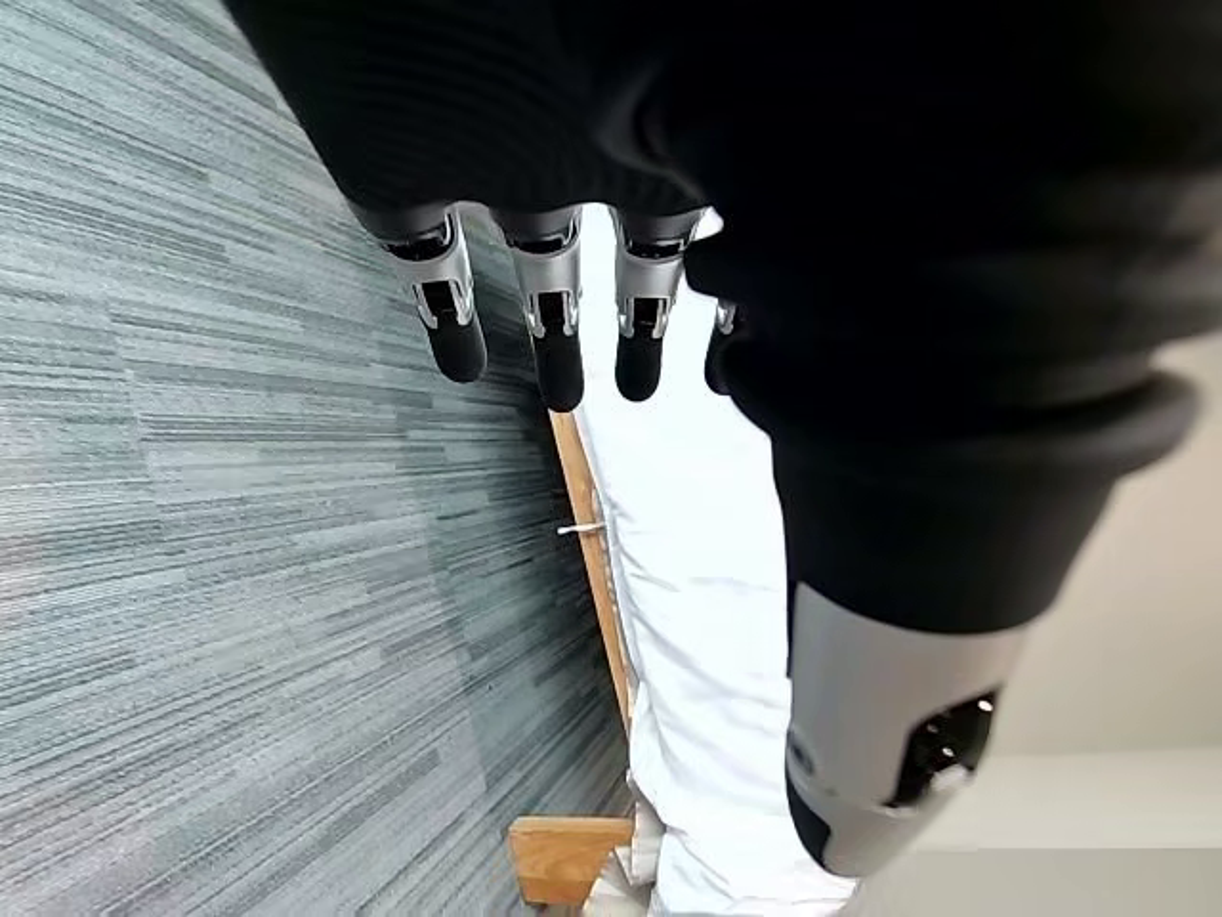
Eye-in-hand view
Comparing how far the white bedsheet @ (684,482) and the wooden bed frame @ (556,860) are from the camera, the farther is the wooden bed frame.
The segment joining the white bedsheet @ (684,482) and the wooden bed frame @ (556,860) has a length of 65 centimetres.
